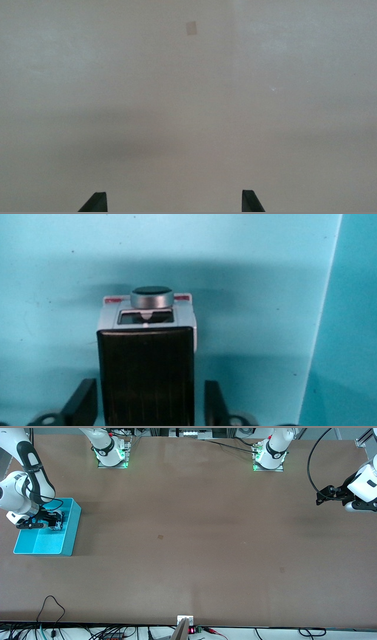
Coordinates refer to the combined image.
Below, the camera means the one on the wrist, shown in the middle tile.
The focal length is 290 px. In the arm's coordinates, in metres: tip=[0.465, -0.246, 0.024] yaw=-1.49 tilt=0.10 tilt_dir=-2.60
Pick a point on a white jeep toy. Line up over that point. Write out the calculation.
White jeep toy: pixel (147, 391)
Spot straight below the gripper: (152, 395)
Offset right in the picture ≈ -0.002 m
Offset up in the picture ≈ 0.018 m
Picture right, in the arm's axes = (cos(yaw), sin(yaw)) = (cos(-1.49), sin(-1.49)) = (0.081, -0.997)
Picture up, in the arm's axes = (-sin(yaw), cos(yaw)) = (0.997, 0.081)
Move = offset right × picture right + offset up × picture up = -0.002 × (0.081, -0.997) + 0.018 × (0.997, 0.081) = (0.018, 0.003) m
Goal = tip + move = (0.465, -0.246) + (0.018, 0.003) = (0.483, -0.243) m
Distance to move = √(0.018² + 0.003²) = 0.018 m
Lined up already (within 0.02 m)? 0.018 < 0.02, so yes
